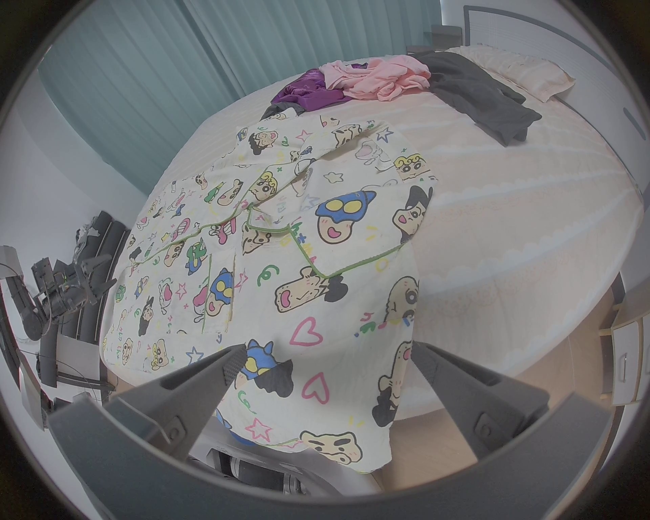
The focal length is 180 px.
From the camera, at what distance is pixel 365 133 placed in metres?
0.204

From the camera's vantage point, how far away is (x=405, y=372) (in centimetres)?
9.9

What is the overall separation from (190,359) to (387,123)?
0.367 metres

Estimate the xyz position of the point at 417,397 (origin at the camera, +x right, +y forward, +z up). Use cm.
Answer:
(6.4, 9.3, -9.5)

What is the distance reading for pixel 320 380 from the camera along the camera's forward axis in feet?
0.350

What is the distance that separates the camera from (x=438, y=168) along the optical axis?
16.4 centimetres

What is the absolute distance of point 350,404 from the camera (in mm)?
97

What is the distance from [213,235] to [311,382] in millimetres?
207

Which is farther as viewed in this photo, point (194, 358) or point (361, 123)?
point (361, 123)

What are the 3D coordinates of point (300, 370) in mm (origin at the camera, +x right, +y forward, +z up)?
(-17, 112, -79)

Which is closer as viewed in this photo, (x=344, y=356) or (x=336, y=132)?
(x=344, y=356)

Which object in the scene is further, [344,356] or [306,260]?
[306,260]

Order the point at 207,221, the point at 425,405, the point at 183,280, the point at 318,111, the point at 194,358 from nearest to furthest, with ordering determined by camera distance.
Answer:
the point at 425,405 < the point at 194,358 < the point at 183,280 < the point at 207,221 < the point at 318,111

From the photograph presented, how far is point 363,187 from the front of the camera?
17.8cm

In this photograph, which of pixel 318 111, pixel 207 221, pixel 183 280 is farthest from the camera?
pixel 318 111

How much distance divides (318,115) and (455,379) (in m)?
0.341

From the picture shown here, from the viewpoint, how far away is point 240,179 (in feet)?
0.785

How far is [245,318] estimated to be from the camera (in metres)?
0.140

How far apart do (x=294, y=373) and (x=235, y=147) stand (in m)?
0.372

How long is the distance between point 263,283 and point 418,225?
0.471 ft

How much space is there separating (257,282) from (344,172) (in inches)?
6.24

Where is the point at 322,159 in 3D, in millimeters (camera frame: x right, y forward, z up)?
(-3, 209, 131)

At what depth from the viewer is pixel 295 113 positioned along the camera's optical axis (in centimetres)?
31.2
